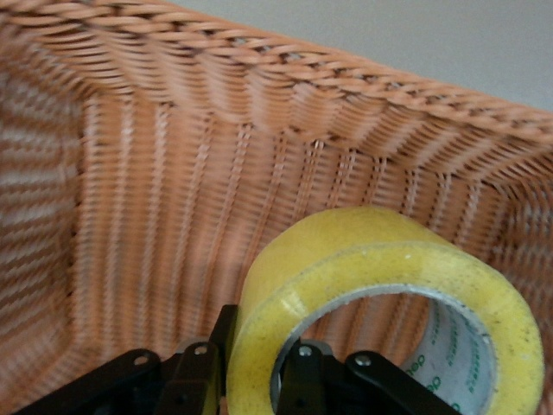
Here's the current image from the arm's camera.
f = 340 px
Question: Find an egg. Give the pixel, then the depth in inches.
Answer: Not in view.

Question: Find the basket. Give the pixel, then the depth in inches.
Answer: (172, 217), 8.4 inches

Question: Where in the image do you see the tape, and how far from the camera (in inches)?
Answer: (364, 260), 4.1 inches

